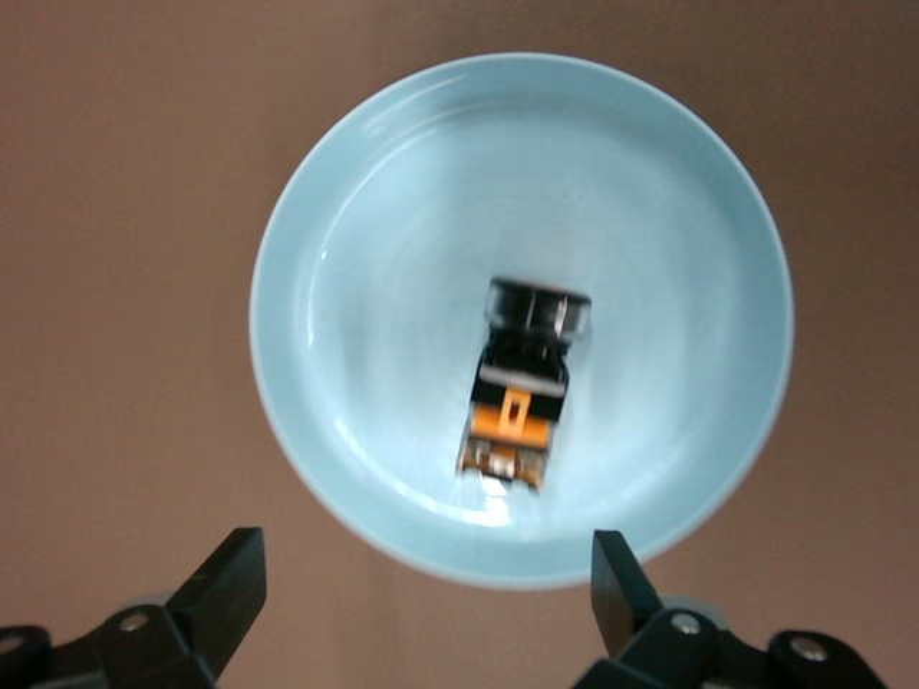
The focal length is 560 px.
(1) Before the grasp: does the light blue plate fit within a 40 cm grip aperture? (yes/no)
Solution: yes
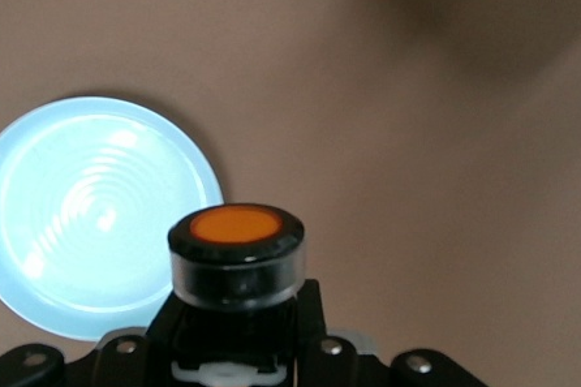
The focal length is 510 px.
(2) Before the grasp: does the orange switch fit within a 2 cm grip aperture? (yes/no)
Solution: no
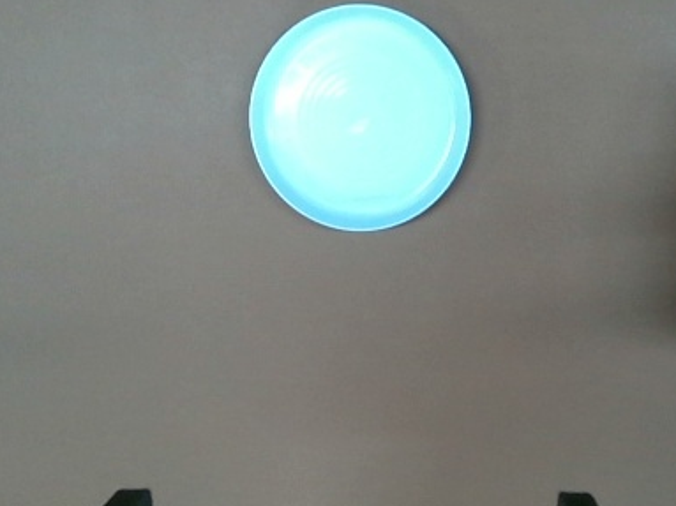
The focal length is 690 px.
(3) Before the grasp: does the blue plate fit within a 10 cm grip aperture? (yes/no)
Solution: no
